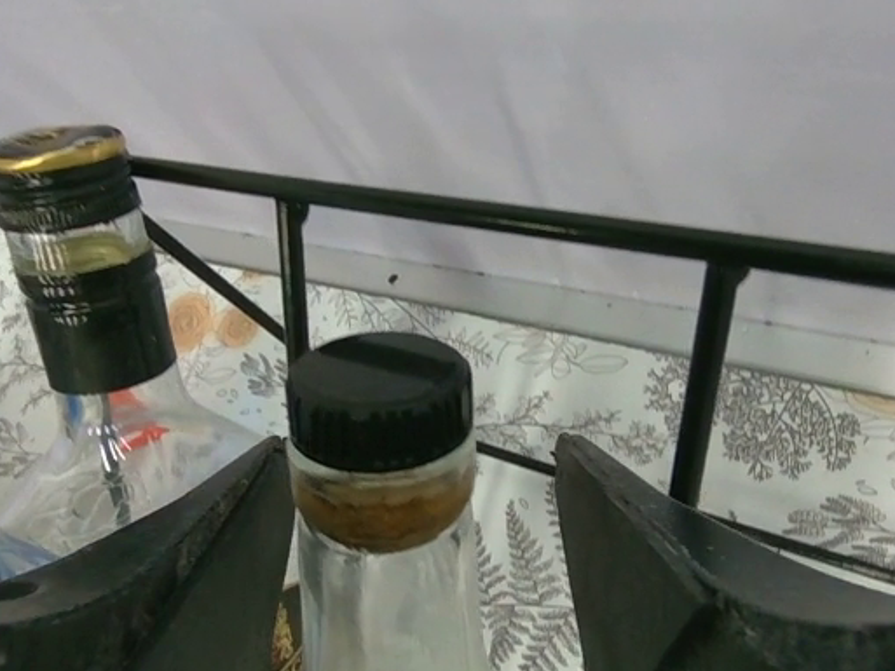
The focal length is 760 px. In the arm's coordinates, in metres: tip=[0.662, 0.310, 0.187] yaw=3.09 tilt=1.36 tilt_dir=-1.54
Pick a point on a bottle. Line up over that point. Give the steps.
Bottle: at (356, 448)
Where the gripper would land: (423, 453)
Gap right in the image ≈ 0.008 m, ignoring height (the point only appears left of the landing spot because of the viewpoint)
Gap up in the image ≈ -0.014 m
Image right, in the arm's axes = (cos(yaw), sin(yaw)) = (cos(3.09), sin(3.09)) = (-0.999, 0.052)
Image up, in the arm's axes = (-sin(yaw), cos(yaw)) = (-0.052, -0.999)
Move = gap right · image right + gap up · image up = 0.008 · (-0.999, 0.052) + (-0.014) · (-0.052, -0.999) = (-0.007, 0.014) m
Target = tip + move = (0.662, 0.310) + (-0.007, 0.014) = (0.655, 0.324) m
Length of the move = √((-0.007)² + 0.014²) = 0.016 m
Lined up before the move (within 0.02 m)? 0.016 < 0.02, so yes
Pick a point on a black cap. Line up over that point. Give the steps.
Black cap: at (375, 386)
Where the gripper would land: (423, 453)
Gap right in the image ≈ 0.010 m, ignoring height (the point only appears left of the landing spot because of the viewpoint)
Gap up in the image ≈ -0.004 m
Image right, in the arm's axes = (cos(yaw), sin(yaw)) = (cos(3.09), sin(3.09)) = (-0.999, 0.052)
Image up, in the arm's axes = (-sin(yaw), cos(yaw)) = (-0.052, -0.999)
Move = gap right · image right + gap up · image up = 0.010 · (-0.999, 0.052) + (-0.004) · (-0.052, -0.999) = (-0.010, 0.005) m
Target = tip + move = (0.662, 0.310) + (-0.010, 0.005) = (0.652, 0.315) m
Length of the move = √((-0.010)² + 0.005²) = 0.011 m
Lined up before the move (within 0.02 m)? 0.011 < 0.02, so yes
